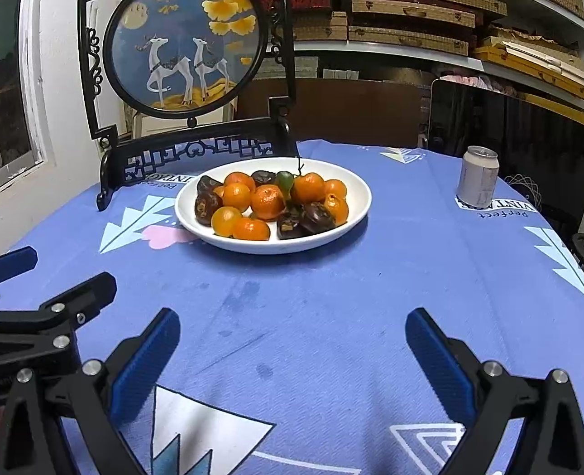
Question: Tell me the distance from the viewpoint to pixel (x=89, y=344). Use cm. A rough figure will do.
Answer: Maybe 19 cm.

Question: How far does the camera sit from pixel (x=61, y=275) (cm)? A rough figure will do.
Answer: It's roughly 26 cm from the lens.

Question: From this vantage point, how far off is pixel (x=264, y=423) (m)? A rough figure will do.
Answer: 0.15 m.

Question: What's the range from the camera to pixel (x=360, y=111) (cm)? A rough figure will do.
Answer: Roughly 106 cm.

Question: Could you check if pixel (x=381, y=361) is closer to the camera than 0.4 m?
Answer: Yes

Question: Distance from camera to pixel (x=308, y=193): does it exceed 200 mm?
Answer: Yes

